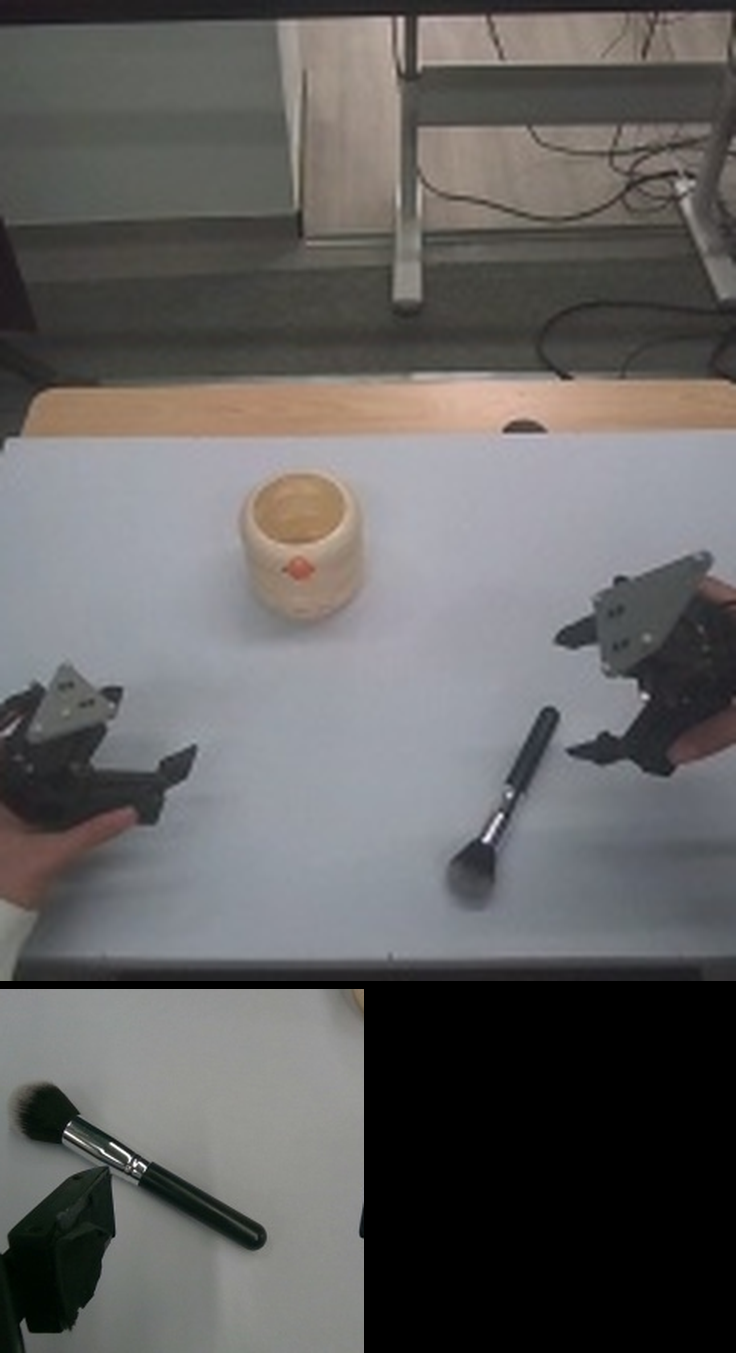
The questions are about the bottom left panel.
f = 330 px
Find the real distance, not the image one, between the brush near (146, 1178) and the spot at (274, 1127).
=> 9.5 cm
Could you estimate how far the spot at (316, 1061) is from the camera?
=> 24.1 cm
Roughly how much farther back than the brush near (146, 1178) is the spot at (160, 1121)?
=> 2.9 cm
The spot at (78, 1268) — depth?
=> 7.6 cm
